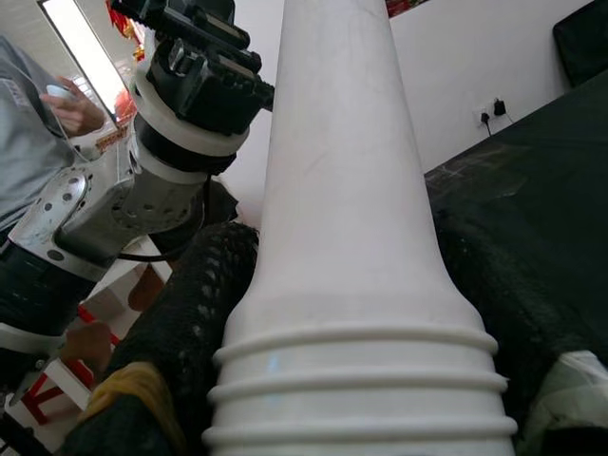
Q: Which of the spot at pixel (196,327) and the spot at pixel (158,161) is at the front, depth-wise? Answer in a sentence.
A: Of the spot at pixel (196,327) and the spot at pixel (158,161), the camera is closer to the spot at pixel (196,327).
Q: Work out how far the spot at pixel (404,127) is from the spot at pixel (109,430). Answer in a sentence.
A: Measured point to point, the spot at pixel (404,127) and the spot at pixel (109,430) are 7.7 centimetres apart.
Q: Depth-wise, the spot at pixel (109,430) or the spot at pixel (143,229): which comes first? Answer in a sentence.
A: Comparing the spot at pixel (109,430) and the spot at pixel (143,229), the smaller distance from the camera belongs to the spot at pixel (109,430).
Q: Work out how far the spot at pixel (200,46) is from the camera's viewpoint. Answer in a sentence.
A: The spot at pixel (200,46) appears at a camera distance of 14.1 centimetres.
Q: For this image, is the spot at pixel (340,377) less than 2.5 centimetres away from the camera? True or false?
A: False
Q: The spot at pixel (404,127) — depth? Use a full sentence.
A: The distance between the camera and the spot at pixel (404,127) comes out to 8.2 centimetres.
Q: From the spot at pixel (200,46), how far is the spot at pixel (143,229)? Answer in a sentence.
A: The distance of the spot at pixel (200,46) from the spot at pixel (143,229) is about 12.2 centimetres.
